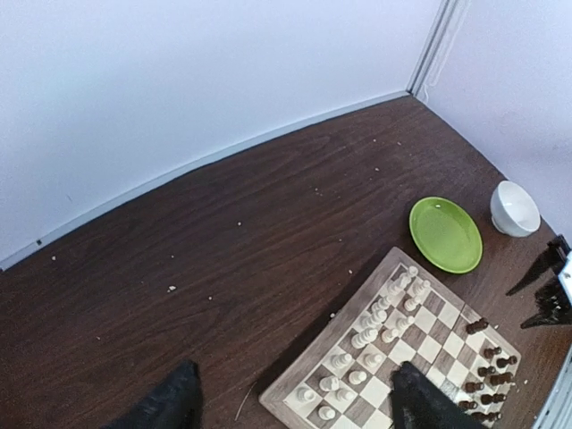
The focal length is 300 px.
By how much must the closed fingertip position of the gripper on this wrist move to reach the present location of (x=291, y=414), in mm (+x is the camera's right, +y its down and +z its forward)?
(-4, 161, 199)

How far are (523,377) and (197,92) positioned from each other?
2.294ft

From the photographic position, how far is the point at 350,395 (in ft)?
0.960

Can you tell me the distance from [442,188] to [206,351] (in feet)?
1.690

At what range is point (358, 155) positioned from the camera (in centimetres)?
56.7

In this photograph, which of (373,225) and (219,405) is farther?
(373,225)

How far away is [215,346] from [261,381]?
2.80 inches

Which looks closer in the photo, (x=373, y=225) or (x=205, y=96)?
(x=205, y=96)

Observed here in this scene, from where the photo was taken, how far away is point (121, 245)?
399mm

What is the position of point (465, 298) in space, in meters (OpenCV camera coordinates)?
(0.277, 0.123, 0.426)

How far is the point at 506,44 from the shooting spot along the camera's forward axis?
51.1 centimetres

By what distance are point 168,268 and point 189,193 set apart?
0.134 m

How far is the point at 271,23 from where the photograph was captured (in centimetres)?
39.4

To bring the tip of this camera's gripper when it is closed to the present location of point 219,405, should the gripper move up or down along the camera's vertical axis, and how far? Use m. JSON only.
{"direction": "down", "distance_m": 0.164}

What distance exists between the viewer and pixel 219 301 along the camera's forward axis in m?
0.379

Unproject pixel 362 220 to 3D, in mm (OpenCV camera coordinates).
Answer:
(111, -5, 482)

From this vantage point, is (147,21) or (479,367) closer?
(147,21)

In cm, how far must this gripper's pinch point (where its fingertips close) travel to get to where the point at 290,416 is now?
25.6

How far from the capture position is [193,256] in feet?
1.341

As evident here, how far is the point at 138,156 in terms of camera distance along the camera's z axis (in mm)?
430

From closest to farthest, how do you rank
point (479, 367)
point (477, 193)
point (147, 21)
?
point (147, 21) < point (479, 367) < point (477, 193)

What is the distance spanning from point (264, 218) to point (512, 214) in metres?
0.487

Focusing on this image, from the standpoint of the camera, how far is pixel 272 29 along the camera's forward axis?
15.81 inches

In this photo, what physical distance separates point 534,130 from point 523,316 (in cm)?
45.6

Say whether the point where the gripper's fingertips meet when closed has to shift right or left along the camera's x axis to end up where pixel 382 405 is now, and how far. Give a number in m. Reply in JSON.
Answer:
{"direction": "right", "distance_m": 0.104}

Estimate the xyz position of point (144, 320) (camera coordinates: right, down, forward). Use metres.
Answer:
(-0.196, 0.127, 0.347)

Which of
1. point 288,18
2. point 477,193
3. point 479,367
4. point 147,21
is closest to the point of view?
point 147,21
